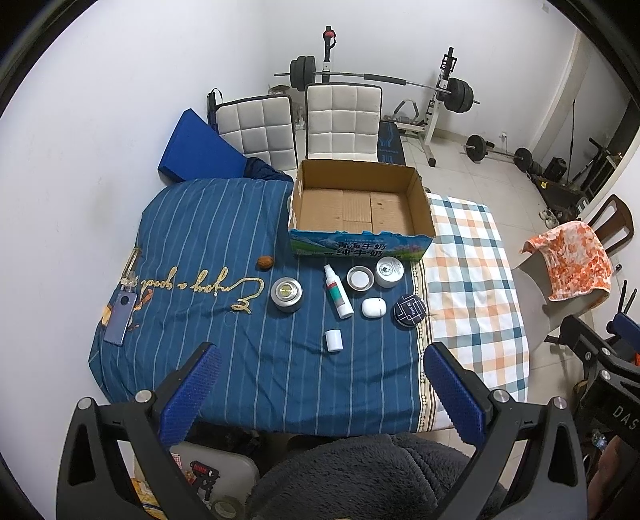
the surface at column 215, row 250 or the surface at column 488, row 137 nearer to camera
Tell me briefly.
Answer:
The surface at column 215, row 250 is in front.
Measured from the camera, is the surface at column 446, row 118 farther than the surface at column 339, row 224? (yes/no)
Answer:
Yes.
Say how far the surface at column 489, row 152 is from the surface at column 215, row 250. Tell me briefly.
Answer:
Around 2913 mm, point to point.
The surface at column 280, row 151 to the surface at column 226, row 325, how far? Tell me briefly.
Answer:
My estimate is 928 mm.
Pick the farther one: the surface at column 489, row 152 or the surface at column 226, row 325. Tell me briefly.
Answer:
It's the surface at column 489, row 152.
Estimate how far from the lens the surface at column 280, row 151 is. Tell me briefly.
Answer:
The depth is 1100 mm.
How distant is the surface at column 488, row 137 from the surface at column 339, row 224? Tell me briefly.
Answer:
About 2605 mm.
